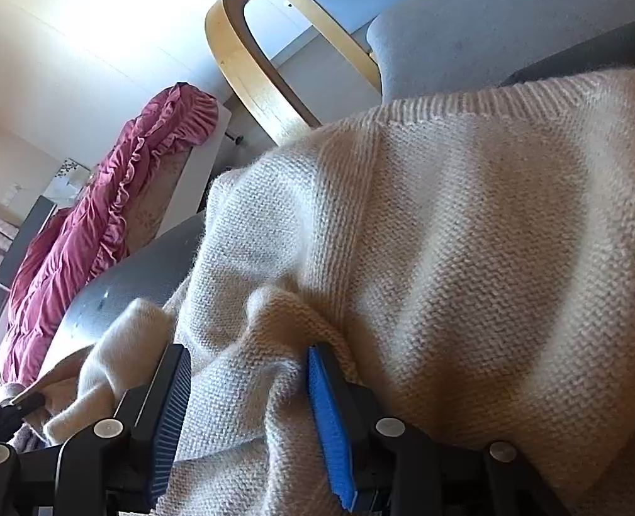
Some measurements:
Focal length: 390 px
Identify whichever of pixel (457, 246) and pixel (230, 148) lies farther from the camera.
Pixel (230, 148)

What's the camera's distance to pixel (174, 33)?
Roughly 2.03 m

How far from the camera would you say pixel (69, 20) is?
Roughly 1.82 m

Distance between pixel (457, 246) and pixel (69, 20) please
Roughly 2.86 m

